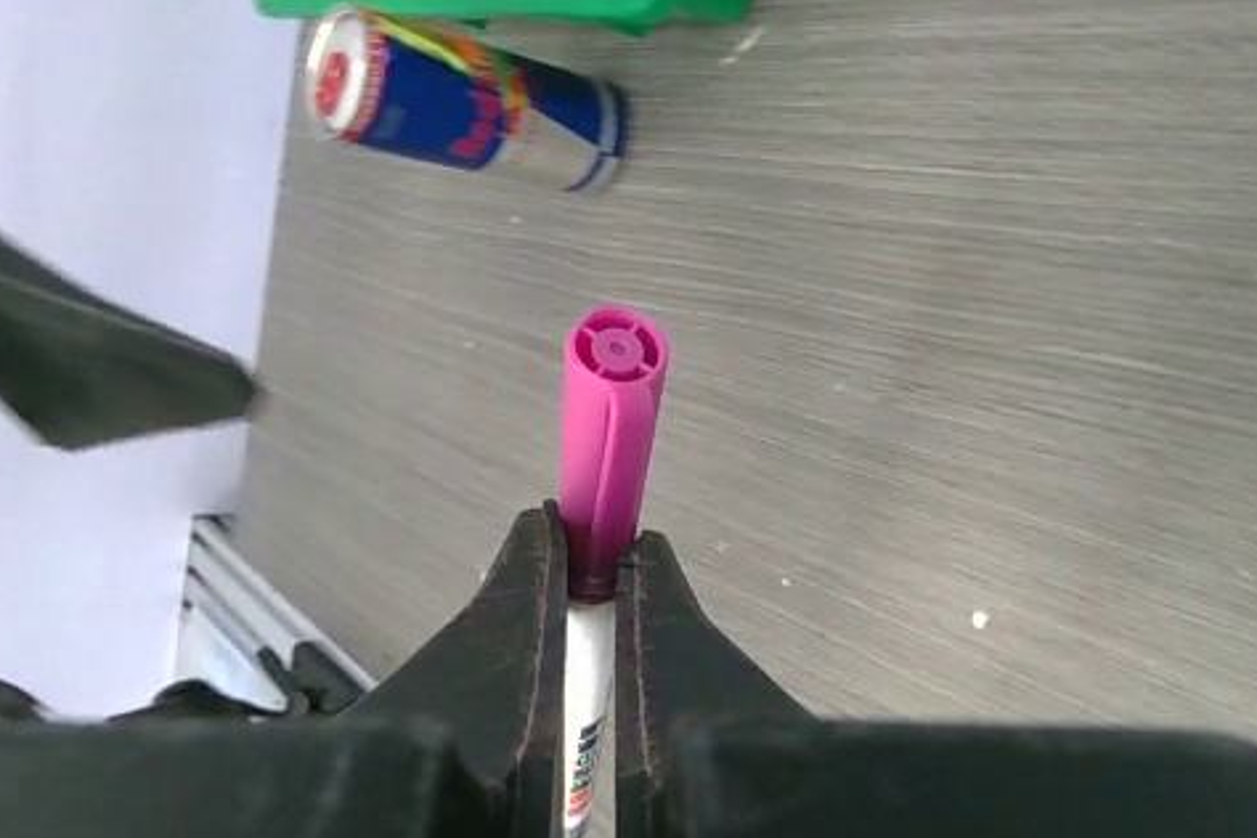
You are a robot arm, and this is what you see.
Q1. gripper aperture needed for the drink can?
A1. I'd put it at 2 inches.

Q2. How far does the marker at (x=616, y=351) sit from the drink can at (x=409, y=91)?
A2. They're about 12 inches apart.

Q3. Which is nearest the camera out of the drink can and the marker at (x=616, y=351)?
A3. Looks like the marker.

Q4. What's the real length of the drink can, longest dimension?
A4. That's around 5 inches.

